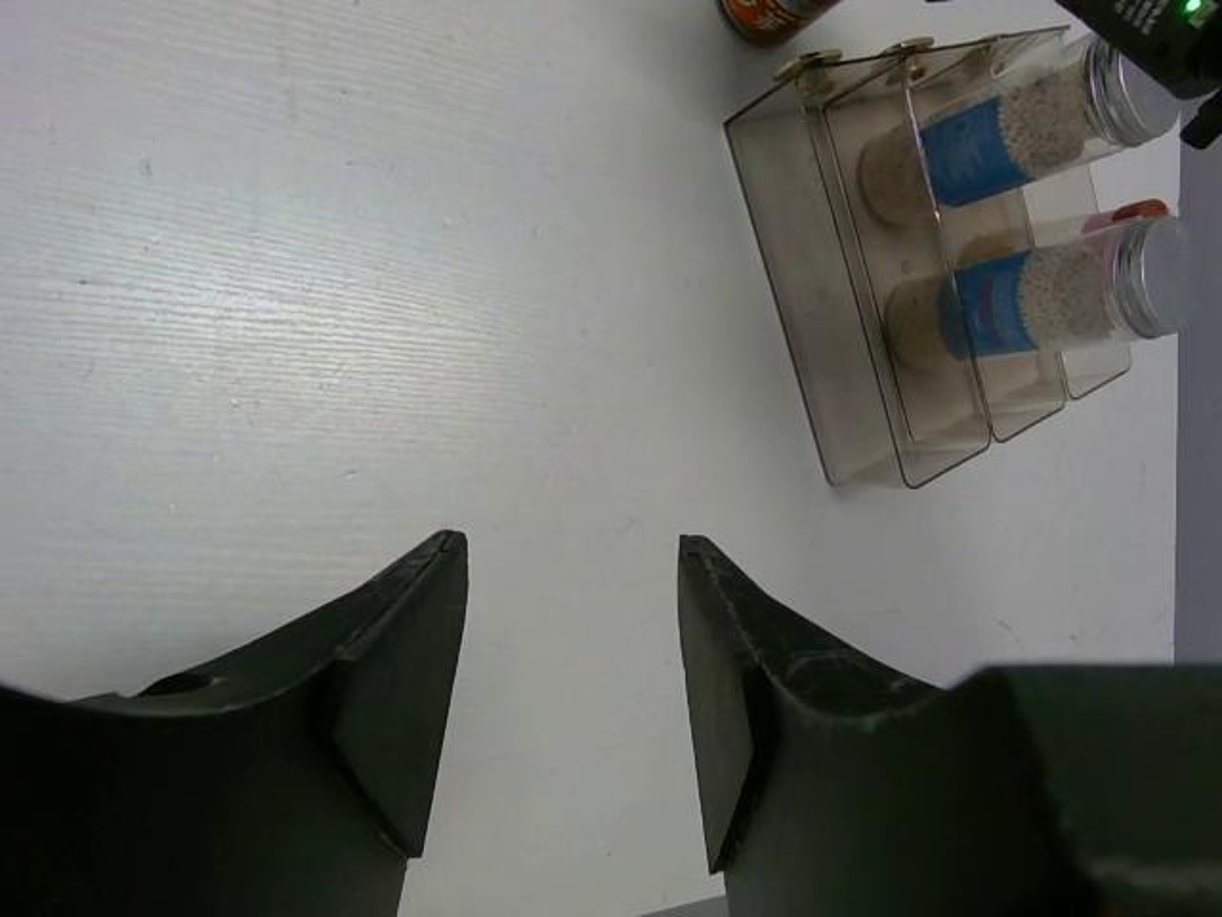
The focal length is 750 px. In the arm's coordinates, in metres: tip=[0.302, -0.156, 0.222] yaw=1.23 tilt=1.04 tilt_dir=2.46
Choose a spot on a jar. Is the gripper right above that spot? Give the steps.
Jar: pixel (1117, 281)
Where the gripper would land: (353, 530)
Error right in the image ~ 0.324 m
Error up in the image ~ 0.118 m
Image right, in the arm's axes = (cos(yaw), sin(yaw)) = (cos(1.23), sin(1.23)) = (0.334, 0.942)
Image up, in the arm's axes = (-sin(yaw), cos(yaw)) = (-0.942, 0.334)
Move = error right * image right + error up * image up = 0.324 * (0.334, 0.942) + 0.118 * (-0.942, 0.334) = (-0.003, 0.345) m
New position = tip + move = (0.302, -0.156) + (-0.003, 0.345) = (0.299, 0.189) m
Distance to move = sqrt((-0.003)**2 + 0.345**2) = 0.345 m
Lined up (within 0.02 m)? 0.345 >= 0.02, so no
